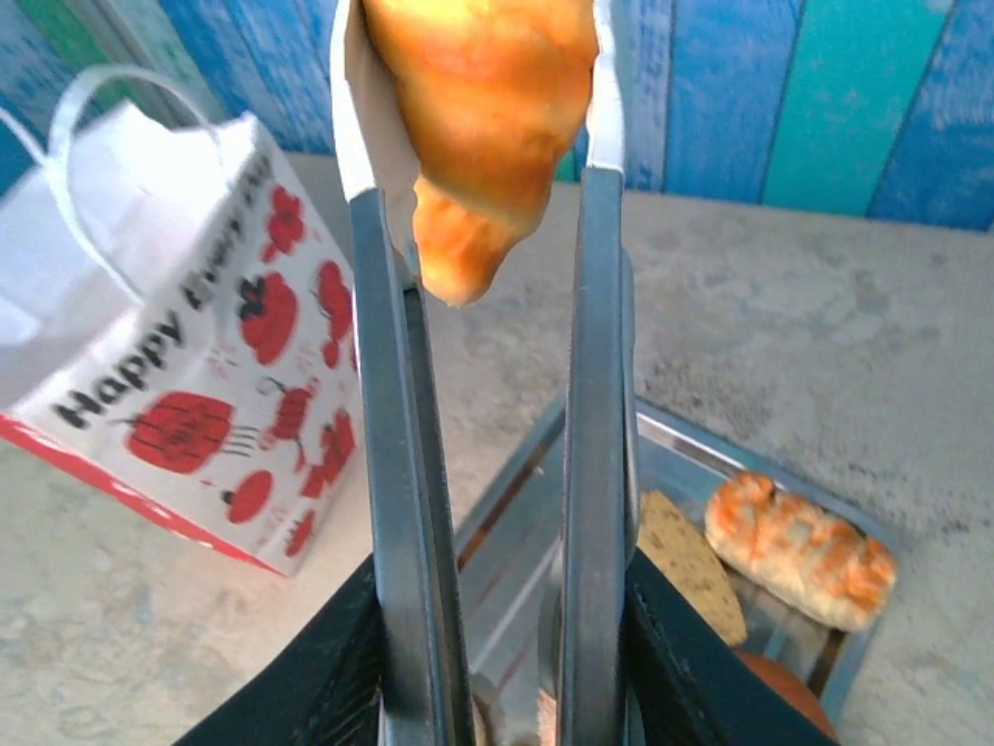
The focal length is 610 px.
For the TCP to aim directly at the golden-brown toy croissant located at <491, 73>, the required in-plane correction is 0.004 meters left and 0.069 meters up.
Projected onto the approach axis, the distance from the fingertips to the bun located at <802, 552> comes to 0.203 meters.
The side of the gripper that the bun located at <802, 552> is on is the right.
The camera sees the grey metal tray located at <505, 543> at a depth of 0.450 meters.
The forward offset of the golden-brown toy croissant located at <491, 73> from the gripper's fingertips along the approach axis is 0.080 meters.
